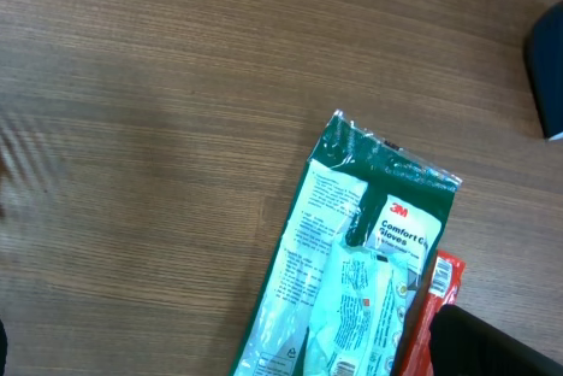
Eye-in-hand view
If this photo were rotated 90 degrees clockwise, would the green package seen at [374, 194] end up nearer the bottom or top?
Answer:
bottom
Which side of the image, right or left, is nearer to the white-and-red packet seen at [446, 266]?
Answer:
right
Between the white-and-red packet seen at [446, 266] and the image centre, which has the smaller pixel x-coordinate, the centre or the object?
Answer:
the centre
